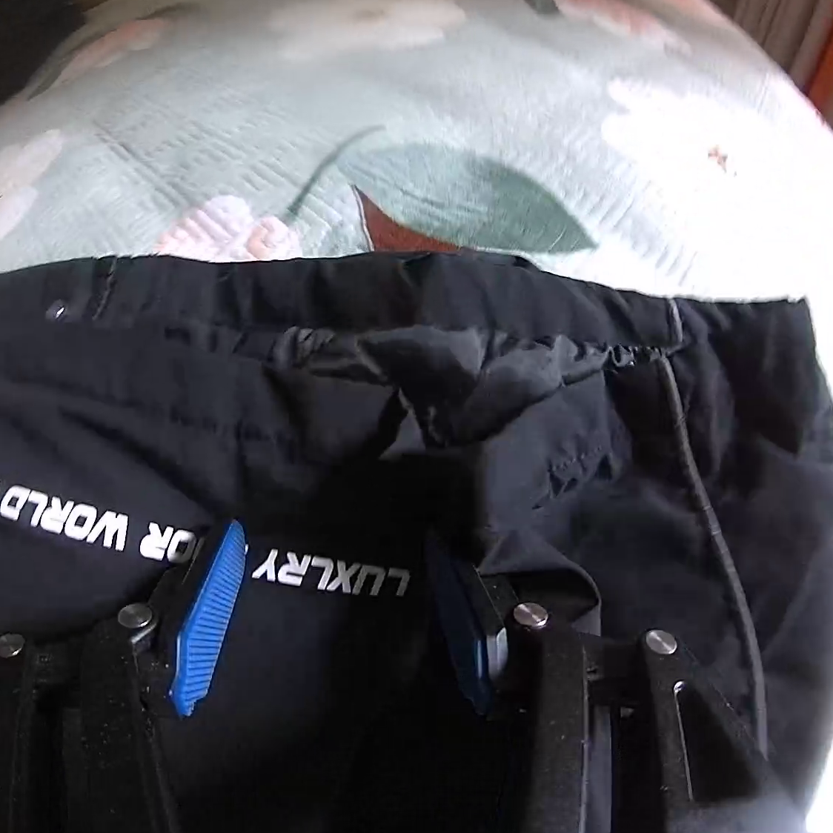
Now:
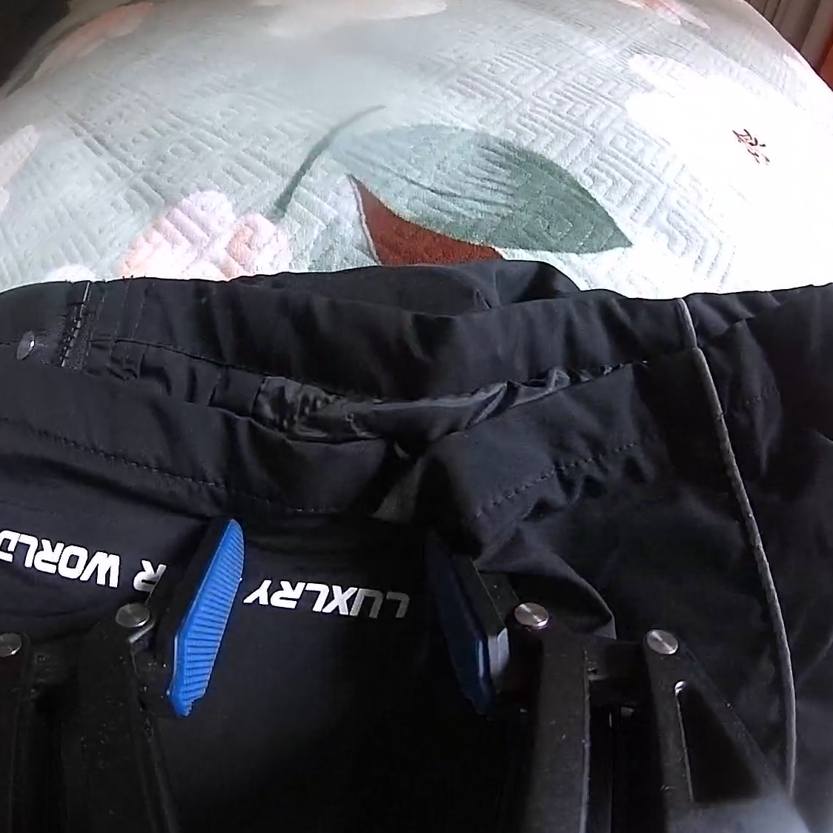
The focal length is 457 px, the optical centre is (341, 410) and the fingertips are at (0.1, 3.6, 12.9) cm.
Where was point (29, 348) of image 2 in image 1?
[57, 315]
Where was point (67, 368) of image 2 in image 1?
[92, 327]
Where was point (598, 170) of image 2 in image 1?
[571, 184]
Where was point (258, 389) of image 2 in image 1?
[273, 341]
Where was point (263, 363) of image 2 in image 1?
[278, 321]
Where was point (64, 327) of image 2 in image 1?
[91, 295]
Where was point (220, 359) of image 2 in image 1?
[239, 321]
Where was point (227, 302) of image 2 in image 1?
[247, 273]
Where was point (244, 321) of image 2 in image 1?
[262, 286]
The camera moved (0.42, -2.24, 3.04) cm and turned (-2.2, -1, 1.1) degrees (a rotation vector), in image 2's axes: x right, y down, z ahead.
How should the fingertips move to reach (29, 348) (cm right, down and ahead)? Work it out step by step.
Match in image 1: (57, 315)
Lens distortion: too large to triangulate
Estimated depth ~ 14.2 cm
Right of the camera ~ -11.8 cm
Down from the camera ~ -2.3 cm
Offset = (right, down, depth) - fingertips = (-11.8, -2.3, 14.2) - (0.1, 3.6, 12.9) = (-11.9, -5.9, 1.3) cm
If I closed now, would that point be between the fingertips? no
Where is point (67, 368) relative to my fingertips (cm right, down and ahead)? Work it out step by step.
Match in image 1: (92, 327)
Lens distortion: too large to triangulate
Estimated depth ~ 13.9 cm
Right of the camera ~ -9.6 cm
Down from the camera ~ -1.5 cm
Offset = (right, down, depth) - fingertips = (-9.6, -1.5, 13.9) - (0.1, 3.6, 12.9) = (-9.7, -5.1, 1.0) cm
If I closed now, would that point be between the fingertips? no
